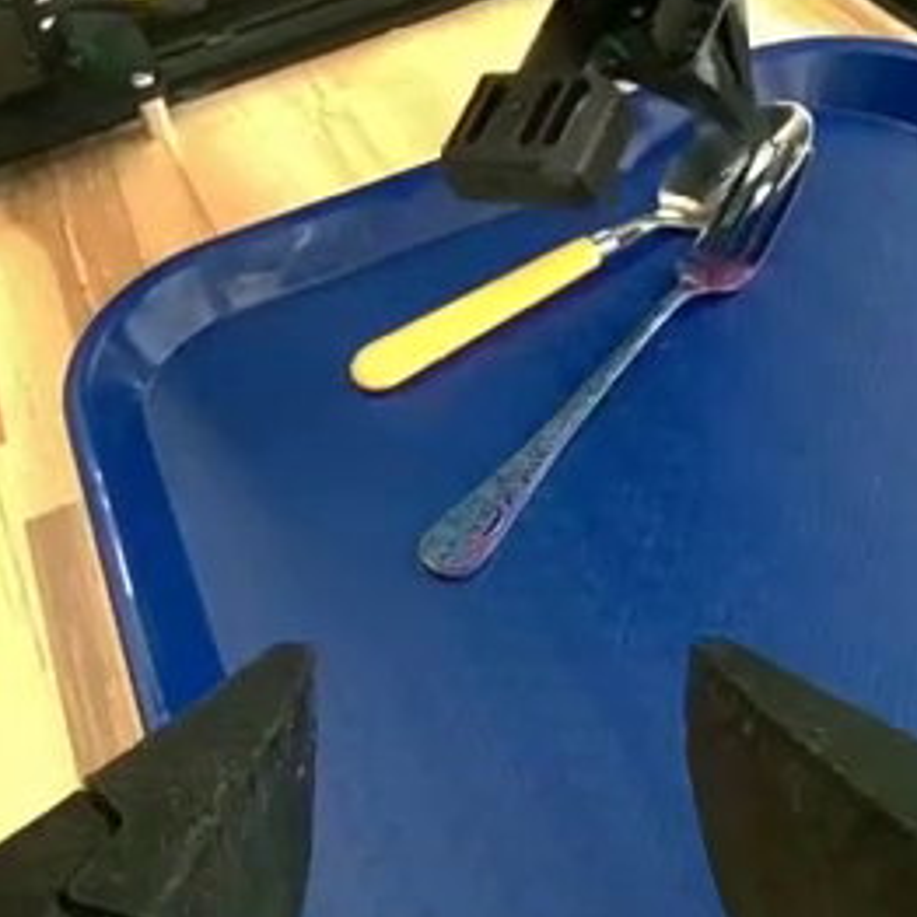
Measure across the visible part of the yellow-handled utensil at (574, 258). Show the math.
Real size: about 14.8 cm
Endpoints: (364, 391), (729, 162)
Apparent size = sqrt((729 - 364)^2 + (391 - 162)^2) = 431 px
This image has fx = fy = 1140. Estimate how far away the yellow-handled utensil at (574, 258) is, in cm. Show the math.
Depth = focal length * real size / apparent size = 1140 * 14.8 / 431 = 39.1 cm
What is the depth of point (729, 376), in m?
0.363
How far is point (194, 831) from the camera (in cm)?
6.7
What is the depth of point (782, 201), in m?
0.397
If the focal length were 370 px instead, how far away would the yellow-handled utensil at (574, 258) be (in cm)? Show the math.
Depth = focal length * real size / apparent size = 370 * 14.8 / 431 = 12.7 cm
